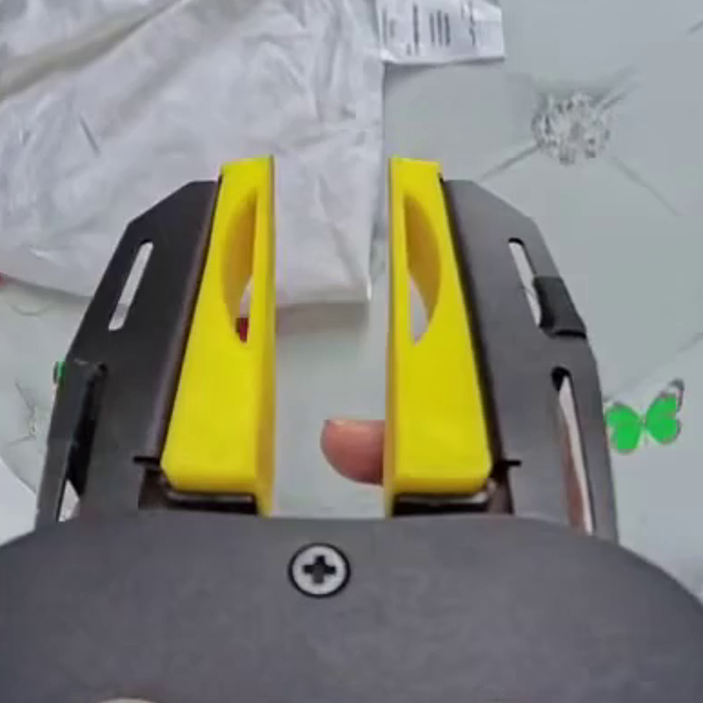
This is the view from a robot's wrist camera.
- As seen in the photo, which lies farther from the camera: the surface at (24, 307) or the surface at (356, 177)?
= surface at (24, 307)
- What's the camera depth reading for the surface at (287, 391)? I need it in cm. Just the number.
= 28.1
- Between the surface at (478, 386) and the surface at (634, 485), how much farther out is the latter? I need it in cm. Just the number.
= 15.3
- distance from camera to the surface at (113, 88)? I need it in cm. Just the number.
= 31.3
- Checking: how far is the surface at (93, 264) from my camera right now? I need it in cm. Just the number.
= 32.6
